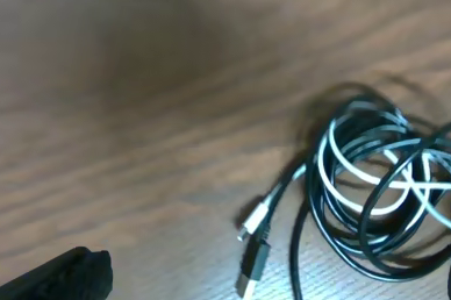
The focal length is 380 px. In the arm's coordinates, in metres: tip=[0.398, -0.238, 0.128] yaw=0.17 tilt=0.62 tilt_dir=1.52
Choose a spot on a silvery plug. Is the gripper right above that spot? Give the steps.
Silvery plug: pixel (255, 265)
Going straight down, the gripper lands at: (248, 228)
Offset right in the picture: about 0.004 m
Offset up in the picture: about -0.020 m
Picture right, in the arm's axes = (cos(yaw), sin(yaw)) = (cos(0.17), sin(0.17)) = (0.986, 0.169)
Picture up, in the arm's axes = (-sin(yaw), cos(yaw)) = (-0.169, 0.986)
Move = offset right * picture right + offset up * picture up = 0.004 * (0.986, 0.169) + (-0.020) * (-0.169, 0.986) = (0.007, -0.019) m
Goal = tip + move = (0.398, -0.238) + (0.007, -0.019) = (0.405, -0.257) m
Distance to move = sqrt(0.007^2 + (-0.019)^2) = 0.02025 m
Lined up (within 0.02 m)? 0.02025 >= 0.02, so no
